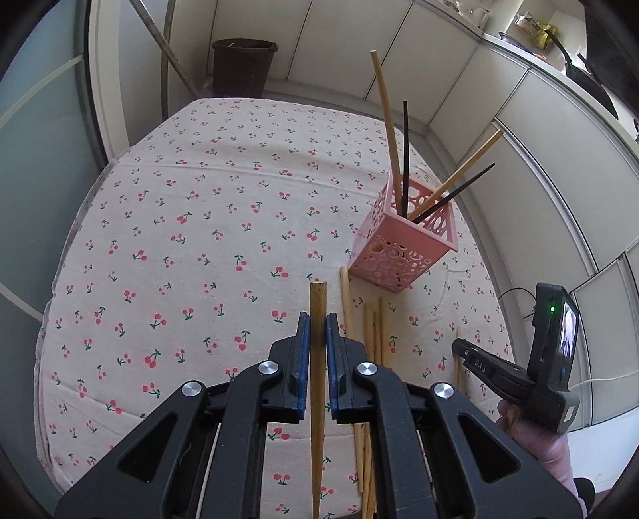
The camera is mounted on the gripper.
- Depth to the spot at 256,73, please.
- 0.690 m.
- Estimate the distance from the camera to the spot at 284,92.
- 0.992 m.
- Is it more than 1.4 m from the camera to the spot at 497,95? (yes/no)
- No.
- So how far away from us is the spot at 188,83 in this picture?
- 0.406 m.
